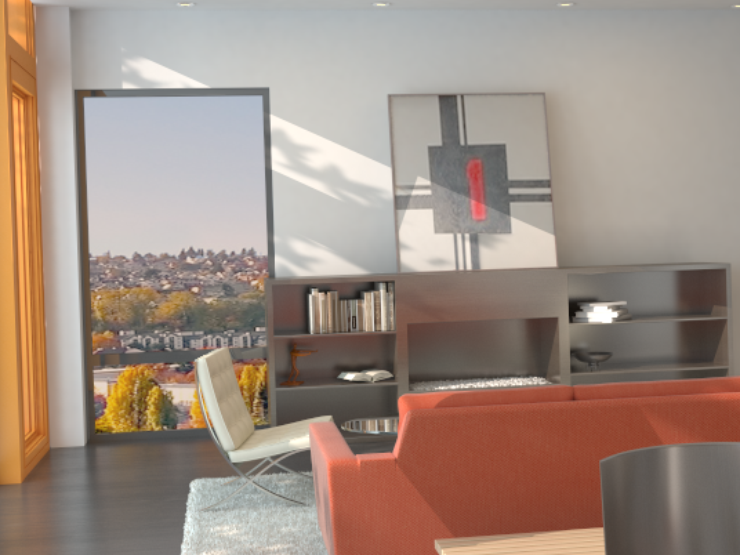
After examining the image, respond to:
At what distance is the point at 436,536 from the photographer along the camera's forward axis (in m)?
4.51

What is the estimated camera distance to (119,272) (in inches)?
359

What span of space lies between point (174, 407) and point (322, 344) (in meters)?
1.20

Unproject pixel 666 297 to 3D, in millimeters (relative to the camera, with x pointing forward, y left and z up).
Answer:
(9379, -2291, -155)

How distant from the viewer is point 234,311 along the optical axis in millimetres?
9222

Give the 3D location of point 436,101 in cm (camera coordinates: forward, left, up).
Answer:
(913, -50, 132)

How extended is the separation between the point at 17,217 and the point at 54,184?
54 cm

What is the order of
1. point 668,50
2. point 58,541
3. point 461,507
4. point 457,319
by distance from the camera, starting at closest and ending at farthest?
point 461,507 → point 58,541 → point 457,319 → point 668,50

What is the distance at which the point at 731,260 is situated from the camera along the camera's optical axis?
9.59m

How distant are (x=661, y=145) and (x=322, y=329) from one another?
10.2 ft

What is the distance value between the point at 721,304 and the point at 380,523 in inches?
206

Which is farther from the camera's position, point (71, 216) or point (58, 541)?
point (71, 216)

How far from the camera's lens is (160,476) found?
762 centimetres

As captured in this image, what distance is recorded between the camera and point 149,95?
907 centimetres

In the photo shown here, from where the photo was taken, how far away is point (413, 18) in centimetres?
924

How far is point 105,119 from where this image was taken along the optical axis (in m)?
9.07

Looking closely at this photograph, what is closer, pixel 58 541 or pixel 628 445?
pixel 628 445

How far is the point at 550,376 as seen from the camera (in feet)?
28.7

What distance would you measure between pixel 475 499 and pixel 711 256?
5.66 m

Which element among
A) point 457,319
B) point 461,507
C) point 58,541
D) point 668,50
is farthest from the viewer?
point 668,50

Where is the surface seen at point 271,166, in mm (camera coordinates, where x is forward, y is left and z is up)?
(9191, 736, 833)

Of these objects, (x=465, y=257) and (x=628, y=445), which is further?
(x=465, y=257)

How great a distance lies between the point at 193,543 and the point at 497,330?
354 cm
